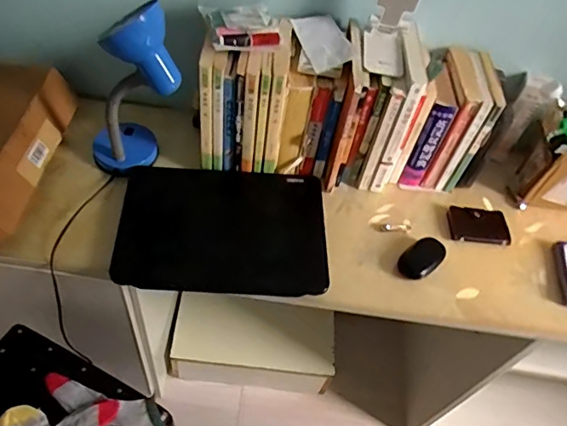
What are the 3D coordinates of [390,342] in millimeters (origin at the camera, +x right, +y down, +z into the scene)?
(296, 362, 1378)

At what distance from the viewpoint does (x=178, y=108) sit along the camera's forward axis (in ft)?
3.418

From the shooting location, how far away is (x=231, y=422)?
1.295 m

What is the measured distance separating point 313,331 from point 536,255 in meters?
0.599

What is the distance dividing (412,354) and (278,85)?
895 mm

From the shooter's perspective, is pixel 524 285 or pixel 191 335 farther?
pixel 191 335

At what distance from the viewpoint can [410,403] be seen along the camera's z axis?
1.346 m

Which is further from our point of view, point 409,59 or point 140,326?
point 140,326

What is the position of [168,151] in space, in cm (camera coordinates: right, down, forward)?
(-25.3, -13.4, 105.9)

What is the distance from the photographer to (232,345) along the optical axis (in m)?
1.320

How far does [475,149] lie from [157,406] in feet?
2.313

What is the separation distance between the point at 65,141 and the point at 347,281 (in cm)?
58.9

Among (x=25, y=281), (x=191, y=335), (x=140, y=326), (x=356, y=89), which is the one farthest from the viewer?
(x=191, y=335)

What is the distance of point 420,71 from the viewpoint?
31.95 inches

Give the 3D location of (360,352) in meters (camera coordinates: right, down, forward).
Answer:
(0.217, 0.397, 1.389)

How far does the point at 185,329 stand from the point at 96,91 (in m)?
0.642

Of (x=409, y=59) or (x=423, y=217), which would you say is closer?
(x=409, y=59)

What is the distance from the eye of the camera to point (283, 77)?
788 millimetres

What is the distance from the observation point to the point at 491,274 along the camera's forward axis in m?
0.869

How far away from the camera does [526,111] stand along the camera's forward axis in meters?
0.976

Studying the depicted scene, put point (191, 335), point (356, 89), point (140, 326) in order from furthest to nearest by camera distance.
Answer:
point (191, 335) → point (140, 326) → point (356, 89)

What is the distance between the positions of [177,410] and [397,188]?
2.714 ft

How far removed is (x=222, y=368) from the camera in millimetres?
1320
